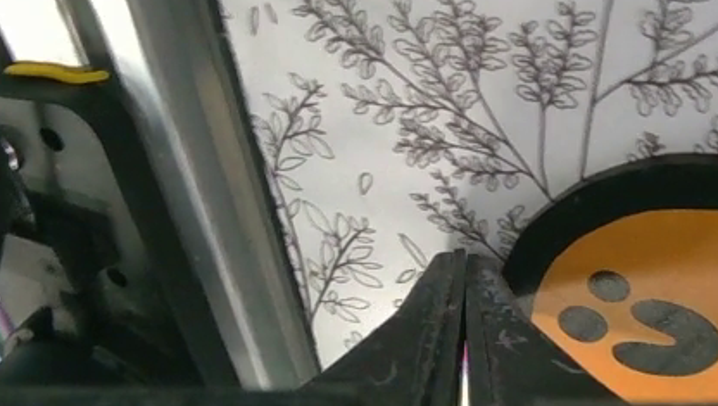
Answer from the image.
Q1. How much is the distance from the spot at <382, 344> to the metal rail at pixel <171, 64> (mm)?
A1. 86 mm

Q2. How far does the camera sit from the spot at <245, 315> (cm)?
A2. 19.7 cm

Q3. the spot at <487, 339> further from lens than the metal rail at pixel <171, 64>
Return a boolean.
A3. false

